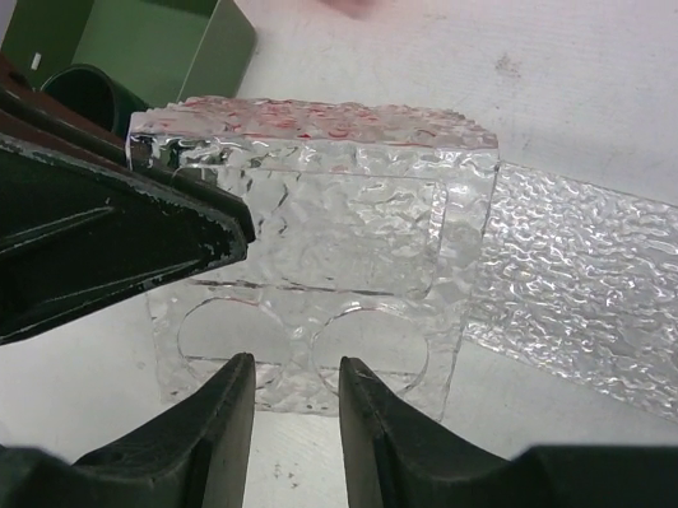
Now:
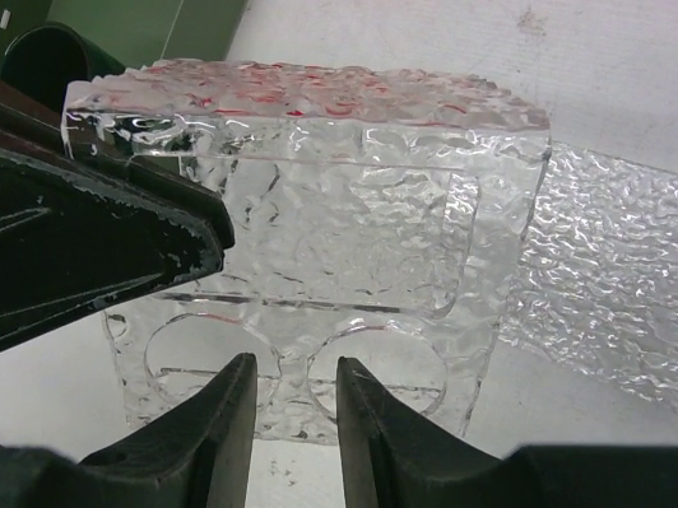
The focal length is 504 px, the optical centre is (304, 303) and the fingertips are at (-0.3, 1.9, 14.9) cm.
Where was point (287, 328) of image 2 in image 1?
[296, 309]
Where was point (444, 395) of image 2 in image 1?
[426, 368]
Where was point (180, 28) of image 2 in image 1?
[195, 70]
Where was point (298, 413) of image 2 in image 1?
[304, 386]
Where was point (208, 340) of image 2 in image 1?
[230, 320]
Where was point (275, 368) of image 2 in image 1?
[286, 345]
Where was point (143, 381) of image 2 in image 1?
[175, 358]
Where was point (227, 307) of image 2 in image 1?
[247, 292]
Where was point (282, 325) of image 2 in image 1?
[292, 306]
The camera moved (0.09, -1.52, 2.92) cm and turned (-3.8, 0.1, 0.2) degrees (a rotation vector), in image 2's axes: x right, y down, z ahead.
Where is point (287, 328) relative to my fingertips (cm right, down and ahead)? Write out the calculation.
Same point in image 1: (296, 309)
Lens distortion: small
Corrected for the turn = (296, 309) rotated by (3.8, -0.1, -0.2) degrees = (295, 276)
Parallax in y = 276 - 328 = -52 px
Pixels from centre = 276 - 303 = -27 px
Depth = (focal length · move down - pixels from centre · move ahead) / parallax = (504 · (-1.52) - (-27) · 2.92) / (-52) = (-766.08 - (-78.84)) / (-52) = -687.24 / (-52) = 13.2 cm
Right of the camera = (x - centre x) · depth / focal length = (287 - 304) · 13.2 / 504 = -0.4 cm
Down from the camera = (y - centre y) · depth / focal length = (328 - 303) · 13.2 / 504 = 0.7 cm
From the fingertips = (right, down, depth) - fingertips = (-0.4, 0.7, 13.2) - (-0.3, 1.9, 14.9) = (-0.1, -1.2, -1.7) cm
Would closing now pinch that exact spot? no
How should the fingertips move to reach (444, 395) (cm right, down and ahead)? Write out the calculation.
Same point in image 1: (426, 368)
Lens distortion: small
Corrected for the turn = (426, 368) rotated by (3.8, -0.1, -0.2) degrees = (424, 334)
Parallax in y = 334 - 395 = -61 px
Pixels from centre = 334 - 303 = 31 px
Depth = (focal length · move down - pixels from centre · move ahead) / parallax = (504 · (-1.52) - 31 · 2.92) / (-61) = (-766.08 - 90.52) / (-61) = -856.6 / (-61) = 14.0 cm
Right of the camera = (x - centre x) · depth / focal length = (444 - 304) · 14.0 / 504 = 3.9 cm
Down from the camera = (y - centre y) · depth / focal length = (395 - 303) · 14.0 / 504 = 2.6 cm
From the fingertips = (right, down, depth) - fingertips = (3.9, 2.6, 14.0) - (-0.3, 1.9, 14.9) = (4.2, 0.7, -0.9) cm
Would closing now pinch that exact spot? maybe
